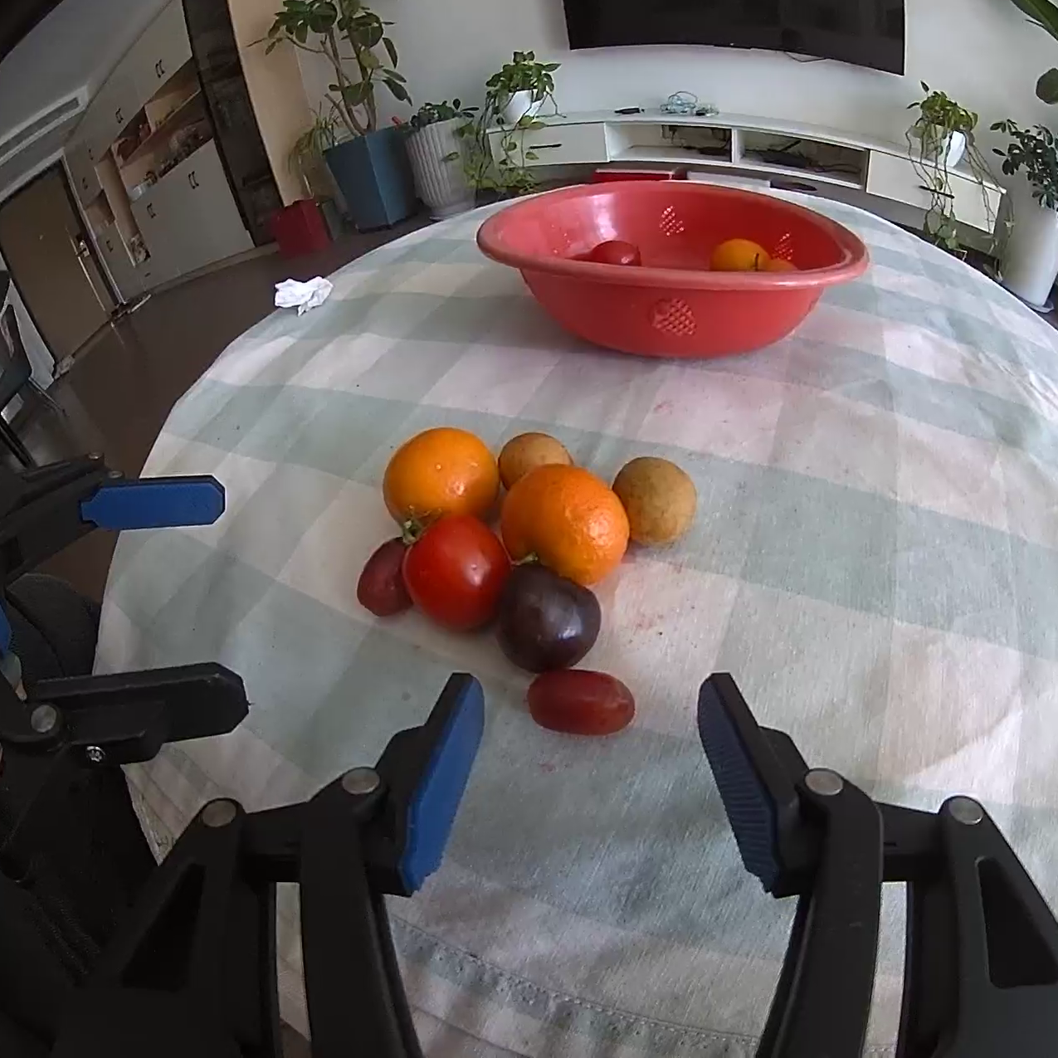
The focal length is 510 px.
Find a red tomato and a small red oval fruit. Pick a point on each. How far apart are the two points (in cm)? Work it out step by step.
Red tomato: pixel (458, 565), depth ≈ 13.5 cm
Small red oval fruit: pixel (568, 699), depth ≈ 12.2 cm
Gap across the image ≈ 4.5 cm
Depth gap = 13.5 − 12.2 = 1.3 cm
Straight-line distance = √(gap across the image² + depth gap²) = √(4.5² + 1.3²) = 4.7 cm
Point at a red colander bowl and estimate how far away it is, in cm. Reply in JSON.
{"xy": [670, 306], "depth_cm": 18.0}
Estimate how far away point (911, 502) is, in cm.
16.2
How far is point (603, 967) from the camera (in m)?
0.089
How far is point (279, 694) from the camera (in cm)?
14.2
